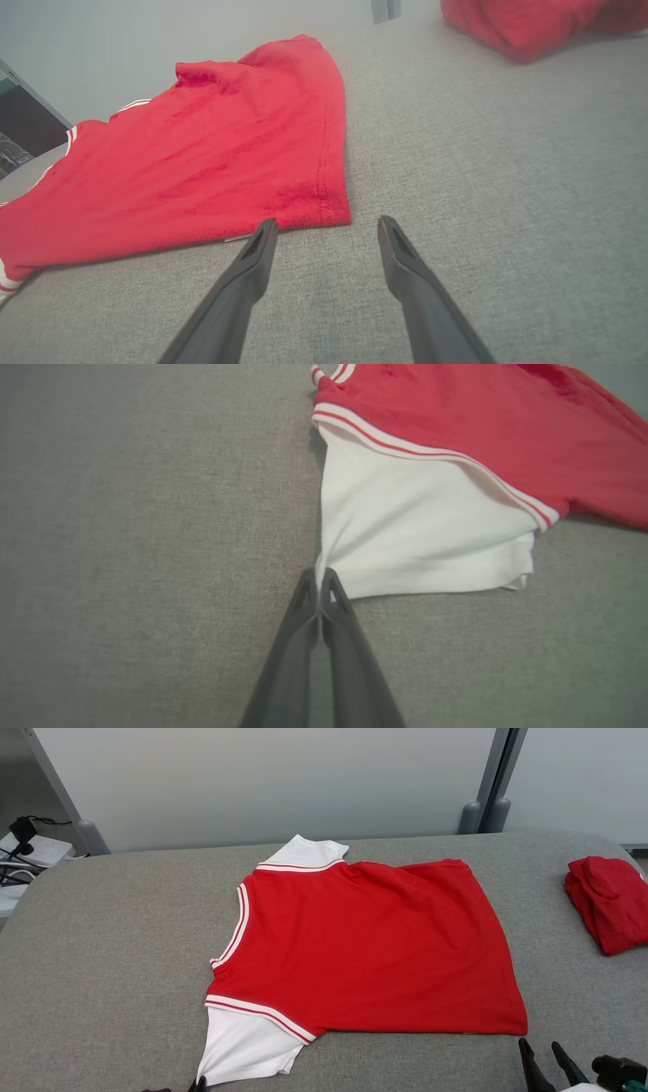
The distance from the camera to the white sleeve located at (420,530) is 129 mm.
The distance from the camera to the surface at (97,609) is 98 mm.
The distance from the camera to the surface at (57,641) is 91 mm.
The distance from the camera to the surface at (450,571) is 127 mm.
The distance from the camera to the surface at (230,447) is 145 mm.
